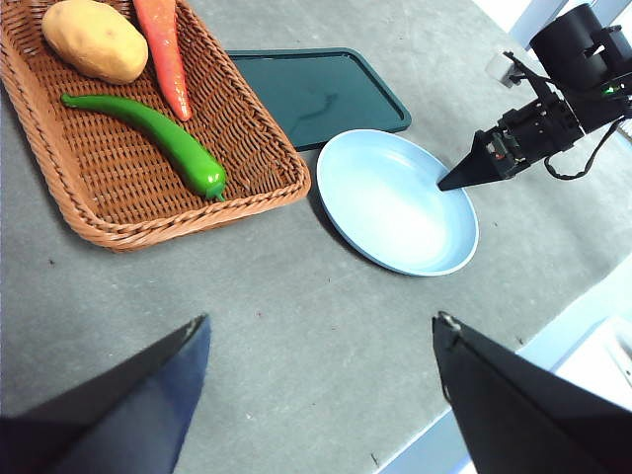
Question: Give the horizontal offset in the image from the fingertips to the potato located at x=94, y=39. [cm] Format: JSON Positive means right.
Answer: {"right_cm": -19.7}

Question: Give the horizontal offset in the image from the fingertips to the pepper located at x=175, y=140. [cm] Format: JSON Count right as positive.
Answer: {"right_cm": -12.8}

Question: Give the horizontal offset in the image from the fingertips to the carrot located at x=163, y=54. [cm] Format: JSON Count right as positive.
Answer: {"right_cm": -15.4}

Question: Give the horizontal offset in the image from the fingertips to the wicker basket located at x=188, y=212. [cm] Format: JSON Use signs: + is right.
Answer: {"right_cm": -9.7}

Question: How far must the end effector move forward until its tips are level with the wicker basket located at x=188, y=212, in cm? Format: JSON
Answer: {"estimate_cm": 19.8}

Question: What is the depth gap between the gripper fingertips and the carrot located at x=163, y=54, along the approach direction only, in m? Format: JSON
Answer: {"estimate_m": 0.360}

